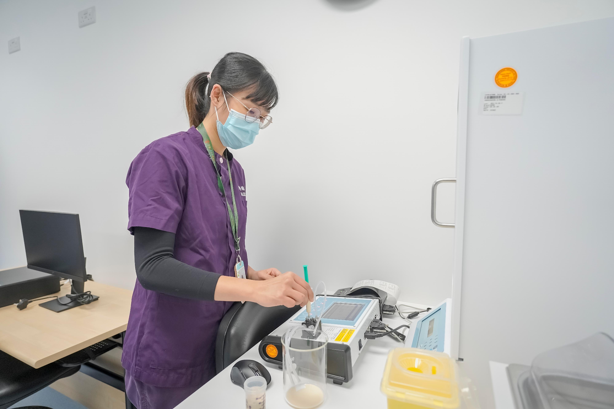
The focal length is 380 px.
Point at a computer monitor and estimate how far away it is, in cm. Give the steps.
Pixel: (56, 251)
Edge pixels: (41, 211), (77, 306)
Span in the image = sqrt((77 - 41)^2 + (306 - 211)^2) = 102 px
True span ≈ 39.9 cm
Distance = focal length * true span / span in the image = 380 * 39.9 / 102 = 148.6 cm
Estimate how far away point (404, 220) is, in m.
1.205
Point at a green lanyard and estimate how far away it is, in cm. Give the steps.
Pixel: (222, 190)
Edge pixels: (201, 122), (239, 260)
Span in the image = sqrt((239 - 201)^2 + (260 - 122)^2) = 143 px
True span ≈ 37.9 cm
Distance = focal length * true span / span in the image = 380 * 37.9 / 143 = 100.7 cm
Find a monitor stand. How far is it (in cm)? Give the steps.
Pixel: (66, 300)
Edge pixels: (44, 308), (97, 295)
Span in the image = sqrt((97 - 44)^2 + (308 - 295)^2) = 55 px
True span ≈ 21.5 cm
Distance = focal length * true span / span in the image = 380 * 21.5 / 55 = 148.5 cm
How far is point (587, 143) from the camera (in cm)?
66.0
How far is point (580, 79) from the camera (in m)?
0.657
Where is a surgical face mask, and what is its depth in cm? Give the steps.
Pixel: (236, 129)
Edge pixels: (215, 107), (250, 144)
Span in the image = sqrt((250 - 215)^2 + (144 - 107)^2) = 51 px
True span ≈ 13.3 cm
Distance = focal length * true span / span in the image = 380 * 13.3 / 51 = 99.1 cm
